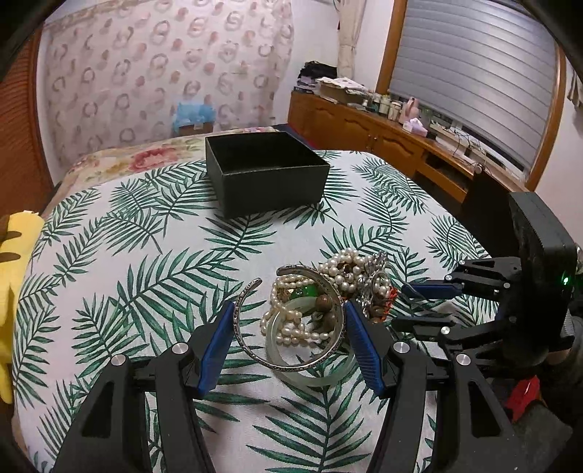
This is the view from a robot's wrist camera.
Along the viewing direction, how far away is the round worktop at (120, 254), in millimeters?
183 millimeters

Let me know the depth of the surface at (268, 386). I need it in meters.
0.132 meters

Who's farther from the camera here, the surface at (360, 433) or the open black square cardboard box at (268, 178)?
the open black square cardboard box at (268, 178)

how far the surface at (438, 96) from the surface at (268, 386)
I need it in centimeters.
198.0 centimeters

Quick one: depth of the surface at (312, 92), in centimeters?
175.1 centimeters

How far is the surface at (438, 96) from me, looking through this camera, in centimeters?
114.2 centimeters

